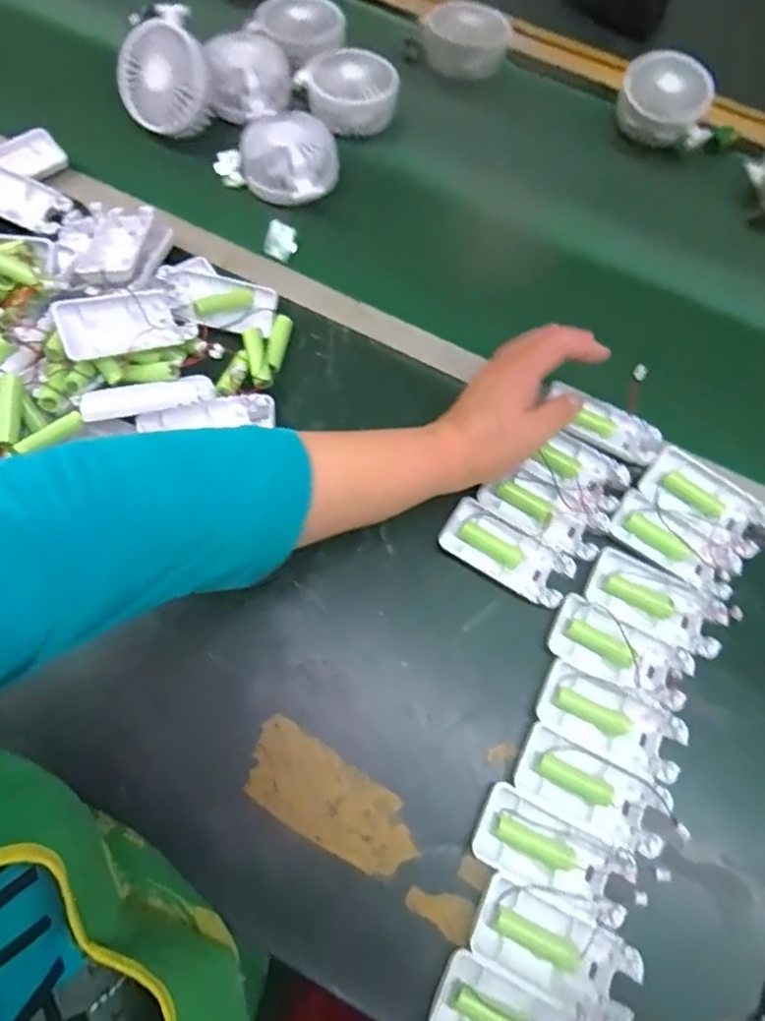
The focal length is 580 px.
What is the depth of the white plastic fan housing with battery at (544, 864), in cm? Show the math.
Opposite edges: (477, 824), (625, 910)
Physical size ≈ 10.5 cm
Apparent size = sqrt((625 - 477)^2 + (910 - 824)^2) = 171 px
Depth = focal length * physical size / apparent size = 580 * 10.5 / 171 = 35.6 cm
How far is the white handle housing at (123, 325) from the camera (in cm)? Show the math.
Opposite edges: (61, 343), (196, 322)
Physical size ≈ 10.4 cm
Apparent size = sqrt((196 - 61)^2 + (343 - 322)^2) = 137 px
Depth = focal length * physical size / apparent size = 580 * 10.4 / 137 = 44.0 cm
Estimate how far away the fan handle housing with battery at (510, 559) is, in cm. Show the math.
Opposite edges: (446, 522), (562, 596)
Physical size ≈ 10.1 cm
Apparent size = sqrt((562 - 446)^2 + (596 - 522)^2) = 138 px
Depth = focal length * physical size / apparent size = 580 * 10.1 / 138 = 42.4 cm
